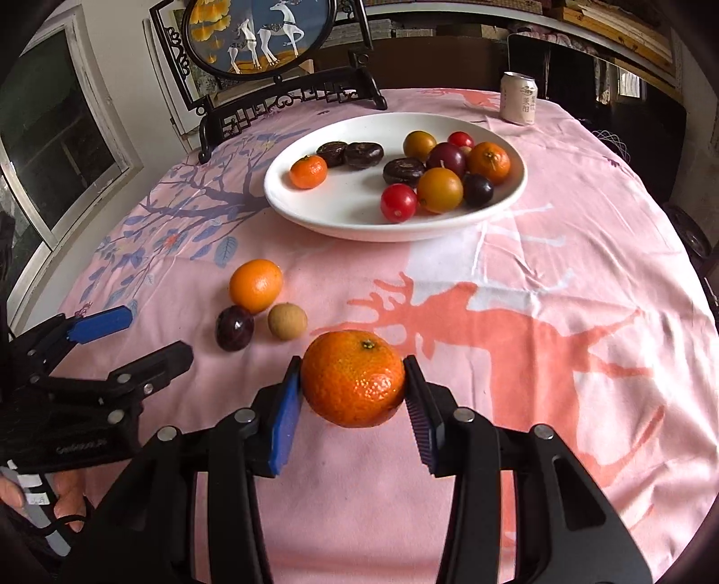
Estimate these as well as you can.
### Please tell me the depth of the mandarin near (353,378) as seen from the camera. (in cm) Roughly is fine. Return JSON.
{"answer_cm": 10}

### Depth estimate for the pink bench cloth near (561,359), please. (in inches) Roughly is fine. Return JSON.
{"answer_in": 5}

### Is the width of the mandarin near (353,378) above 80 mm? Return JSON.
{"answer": false}

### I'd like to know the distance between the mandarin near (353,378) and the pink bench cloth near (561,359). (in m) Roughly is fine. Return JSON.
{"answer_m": 0.13}

